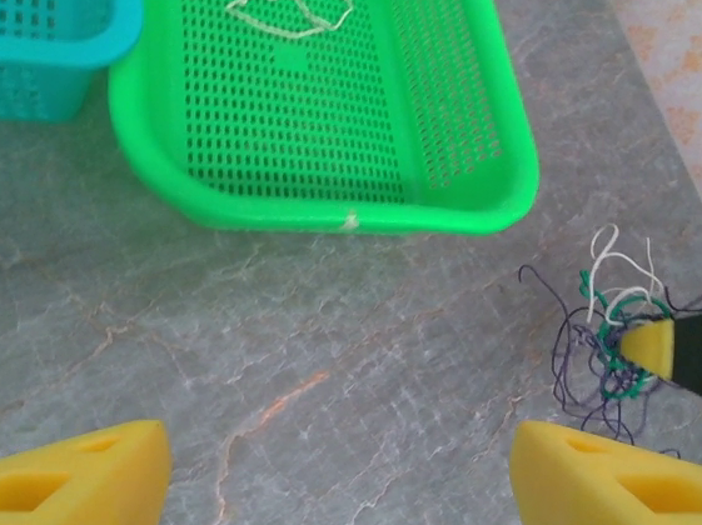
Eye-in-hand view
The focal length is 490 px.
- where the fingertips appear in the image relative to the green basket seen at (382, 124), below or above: below
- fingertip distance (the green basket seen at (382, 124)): 35.6 cm
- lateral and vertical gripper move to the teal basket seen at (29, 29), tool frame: left: 20.3 cm, up: 7.1 cm
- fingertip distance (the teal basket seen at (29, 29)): 35.2 cm
